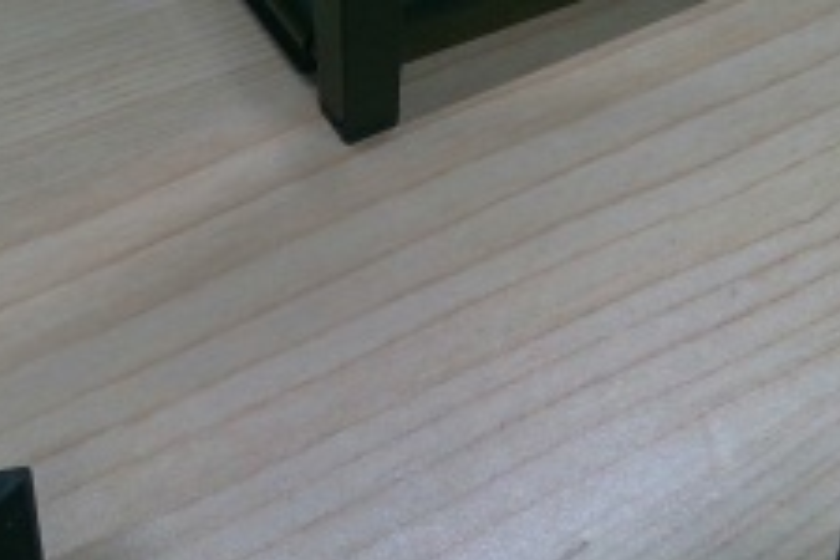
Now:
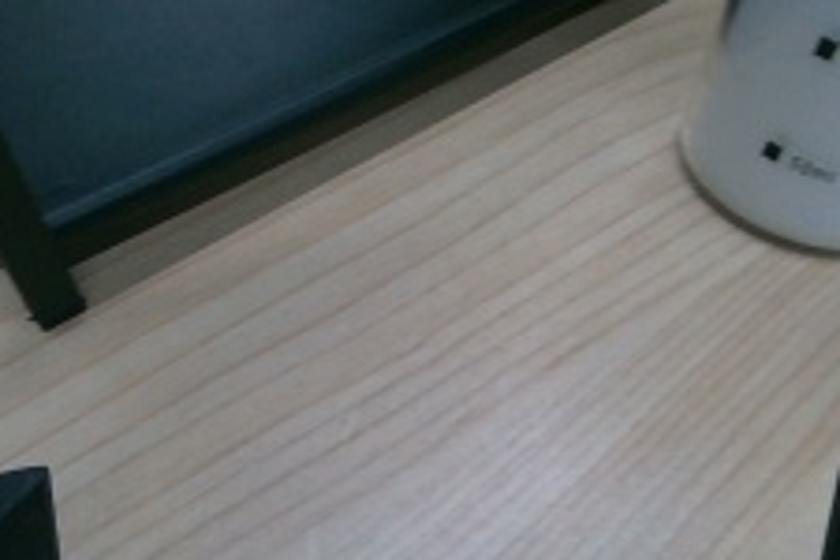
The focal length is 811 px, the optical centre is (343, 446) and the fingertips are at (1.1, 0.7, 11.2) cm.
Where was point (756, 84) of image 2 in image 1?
out of view
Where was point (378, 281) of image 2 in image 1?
[761, 132]
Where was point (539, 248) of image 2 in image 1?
out of view
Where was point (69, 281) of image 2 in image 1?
[395, 87]
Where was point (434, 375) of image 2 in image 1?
out of view
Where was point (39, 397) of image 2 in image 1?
[346, 219]
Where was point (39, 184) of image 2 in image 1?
out of view
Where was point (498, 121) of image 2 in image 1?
out of view
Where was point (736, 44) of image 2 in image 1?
out of view
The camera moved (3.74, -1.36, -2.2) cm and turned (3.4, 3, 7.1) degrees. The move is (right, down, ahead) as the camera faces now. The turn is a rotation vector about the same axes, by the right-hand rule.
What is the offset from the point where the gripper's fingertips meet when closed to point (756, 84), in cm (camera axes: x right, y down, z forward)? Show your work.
Match in image 1: out of view, so can't triangulate
Depth ≈ 11.9 cm
Right of the camera = (x - centre x) * depth / focal length = (756 - 343) * 11.9 / 811 = 6.1 cm
Down from the camera = (y - centre y) * depth / focal length = (84 - 446) * 11.9 / 811 = -5.3 cm
From the fingertips = (right, down, depth) - fingertips = (6.1, -5.3, 11.9) - (1.1, 0.7, 11.2) = (5.0, -6.0, 0.7) cm
If I closed now, would that point be between the fingertips? no
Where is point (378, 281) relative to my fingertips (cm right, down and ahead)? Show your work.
Match in image 1: (761, 132)
Lens distortion: small
With the camera's turn undone = (761, 132) rotated by (-3.4, -3, -7.1) degrees = (663, 149)
Parallax in x = 663 - 378 = 285 px
Pixels from centre = 663 - 343 = 320 px
Depth = (focal length * move right - pixels from centre * move ahead) / parallax = (811 * 3.74 - 320 * (-2.2)) / 285 = (3033.14 - (-704)) / 285 = 3737.14 / 285 = 13.1 cm
Right of the camera = (x - centre x) * depth / focal length = (378 - 343) * 13.1 / 811 = 0.6 cm
Down from the camera = (y - centre y) * depth / focal length = (281 - 446) * 13.1 / 811 = -2.7 cm
From the fingertips = (right, down, depth) - fingertips = (0.6, -2.7, 13.1) - (1.1, 0.7, 11.2) = (-0.5, -3.4, 1.9) cm
If I closed now, would that point be between the fingertips? no
